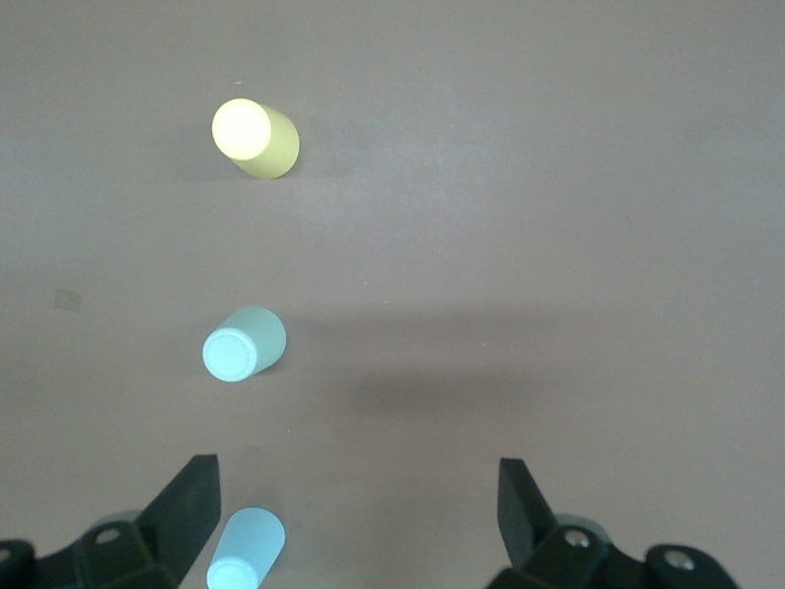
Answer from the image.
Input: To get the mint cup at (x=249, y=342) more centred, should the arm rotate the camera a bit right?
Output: no
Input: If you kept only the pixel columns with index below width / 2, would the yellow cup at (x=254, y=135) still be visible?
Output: yes
